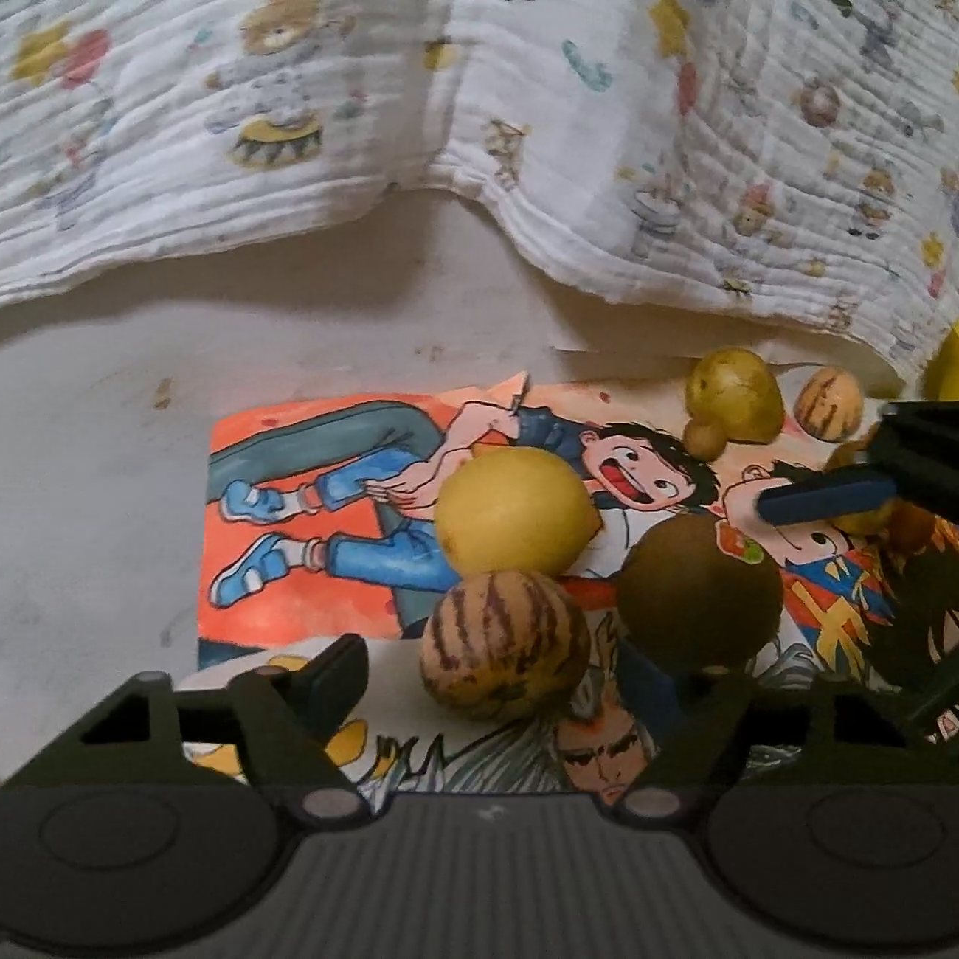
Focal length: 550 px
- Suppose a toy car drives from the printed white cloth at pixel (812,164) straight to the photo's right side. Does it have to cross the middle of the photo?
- No
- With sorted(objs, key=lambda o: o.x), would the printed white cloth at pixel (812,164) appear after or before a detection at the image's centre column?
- After
